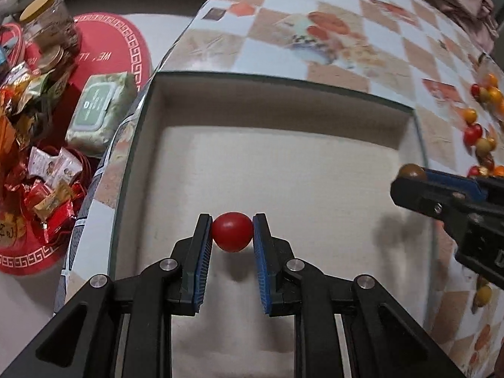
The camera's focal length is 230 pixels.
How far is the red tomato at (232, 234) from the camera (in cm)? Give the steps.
Real span ~ 2.1 cm
Edges: (232, 211), (232, 252)
Apparent span = 252 - 211 = 41 px
Depth = focal length * real span / apparent span = 230 * 2.1 / 41 = 11.8 cm
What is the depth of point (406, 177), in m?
0.11
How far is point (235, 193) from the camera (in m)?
0.15
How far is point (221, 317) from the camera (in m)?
0.12
